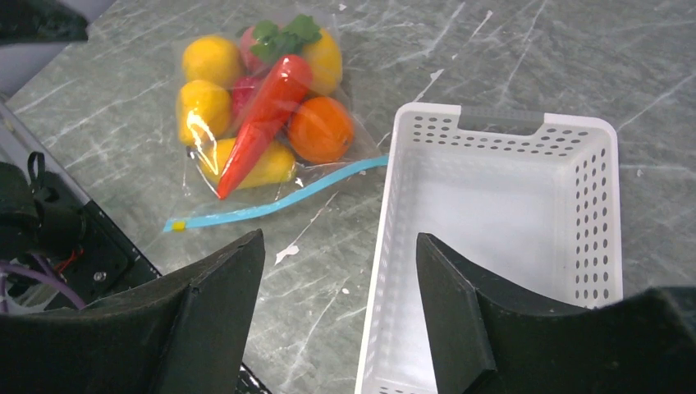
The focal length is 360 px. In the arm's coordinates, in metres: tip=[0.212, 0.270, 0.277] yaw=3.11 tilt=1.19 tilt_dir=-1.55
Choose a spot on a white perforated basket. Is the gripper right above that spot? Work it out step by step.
White perforated basket: pixel (510, 194)
Going straight down, the gripper lands at: (379, 279)
Offset right in the picture: about 0.147 m
Offset up in the picture: about 0.099 m
Picture right, in the arm's axes = (cos(yaw), sin(yaw)) = (cos(3.11), sin(3.11)) = (-1.000, 0.032)
Picture up, in the arm's axes = (-sin(yaw), cos(yaw)) = (-0.032, -1.000)
Move = offset right * picture right + offset up * picture up = 0.147 * (-1.000, 0.032) + 0.099 * (-0.032, -1.000) = (-0.150, -0.094) m
New position = tip + move = (0.212, 0.270) + (-0.150, -0.094) = (0.062, 0.176) m
Length of the move = sqrt((-0.150)^2 + (-0.094)^2) = 0.177 m
Lined up (within 0.02 m)? 0.177 >= 0.02, so no
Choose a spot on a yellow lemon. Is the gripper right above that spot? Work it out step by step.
Yellow lemon: pixel (211, 61)
Going straight down, the gripper lands at: (379, 279)
Offset right in the picture: about -0.197 m
Offset up in the picture: about 0.259 m
Picture right, in the arm's axes = (cos(yaw), sin(yaw)) = (cos(3.11), sin(3.11)) = (-1.000, 0.032)
Picture up, in the arm's axes = (-sin(yaw), cos(yaw)) = (-0.032, -1.000)
Move = offset right * picture right + offset up * picture up = -0.197 * (-1.000, 0.032) + 0.259 * (-0.032, -1.000) = (0.189, -0.265) m
New position = tip + move = (0.212, 0.270) + (0.189, -0.265) = (0.401, 0.005) m
Length of the move = sqrt(0.189^2 + (-0.265)^2) = 0.325 m
Lined up (within 0.02 m)? 0.325 >= 0.02, so no
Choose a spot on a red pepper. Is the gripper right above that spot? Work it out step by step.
Red pepper: pixel (283, 89)
Going straight down, the gripper lands at: (379, 279)
Offset right in the picture: about -0.097 m
Offset up in the picture: about 0.198 m
Picture right, in the arm's axes = (cos(yaw), sin(yaw)) = (cos(3.11), sin(3.11)) = (-1.000, 0.032)
Picture up, in the arm's axes = (-sin(yaw), cos(yaw)) = (-0.032, -1.000)
Move = offset right * picture right + offset up * picture up = -0.097 * (-1.000, 0.032) + 0.198 * (-0.032, -1.000) = (0.091, -0.201) m
New position = tip + move = (0.212, 0.270) + (0.091, -0.201) = (0.303, 0.069) m
Length of the move = sqrt(0.091^2 + (-0.201)^2) = 0.221 m
Lined up (within 0.02 m)? 0.221 >= 0.02, so no
